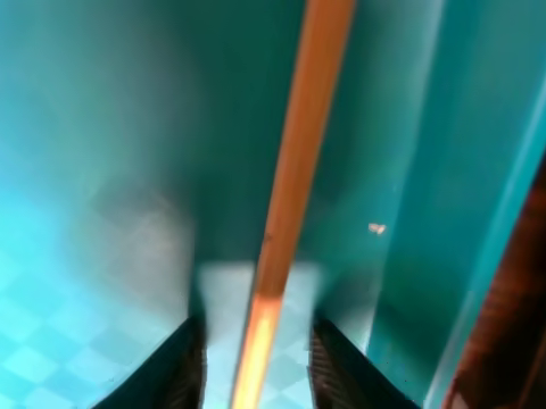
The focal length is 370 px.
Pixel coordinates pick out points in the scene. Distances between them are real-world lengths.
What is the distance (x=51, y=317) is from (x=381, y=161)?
0.09m

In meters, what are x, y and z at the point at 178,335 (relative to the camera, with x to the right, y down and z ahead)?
(-0.021, 0.029, 0.081)

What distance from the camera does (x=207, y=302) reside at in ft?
0.28

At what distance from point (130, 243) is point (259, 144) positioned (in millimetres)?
36

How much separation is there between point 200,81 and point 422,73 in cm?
3.9

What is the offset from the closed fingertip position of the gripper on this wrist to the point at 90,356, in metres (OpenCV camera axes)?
(-0.044, 0.006, 0.001)

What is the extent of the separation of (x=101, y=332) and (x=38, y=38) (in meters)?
0.07

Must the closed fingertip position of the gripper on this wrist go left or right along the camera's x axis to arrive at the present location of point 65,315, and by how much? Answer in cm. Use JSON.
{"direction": "left", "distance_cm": 4.7}

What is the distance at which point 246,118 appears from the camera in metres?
0.07

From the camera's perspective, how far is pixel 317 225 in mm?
78

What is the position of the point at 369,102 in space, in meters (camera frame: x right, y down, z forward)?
(0.017, -0.018, 0.067)

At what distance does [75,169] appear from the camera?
7.2 centimetres

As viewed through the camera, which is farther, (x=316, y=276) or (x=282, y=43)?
(x=316, y=276)

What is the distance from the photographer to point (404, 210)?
7.6 cm

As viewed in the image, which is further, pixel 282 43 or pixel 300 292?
pixel 300 292

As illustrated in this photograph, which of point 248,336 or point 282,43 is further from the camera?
point 248,336

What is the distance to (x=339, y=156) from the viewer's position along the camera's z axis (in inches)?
2.81

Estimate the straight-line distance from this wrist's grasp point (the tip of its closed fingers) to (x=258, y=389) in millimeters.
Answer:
14

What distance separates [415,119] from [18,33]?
7.3cm

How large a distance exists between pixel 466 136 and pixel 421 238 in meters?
0.02

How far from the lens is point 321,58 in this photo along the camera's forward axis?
61mm

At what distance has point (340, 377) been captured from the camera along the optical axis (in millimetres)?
66

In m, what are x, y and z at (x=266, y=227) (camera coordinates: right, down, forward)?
(-0.001, 0.005, 0.077)

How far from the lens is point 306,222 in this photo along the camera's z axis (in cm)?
7.7
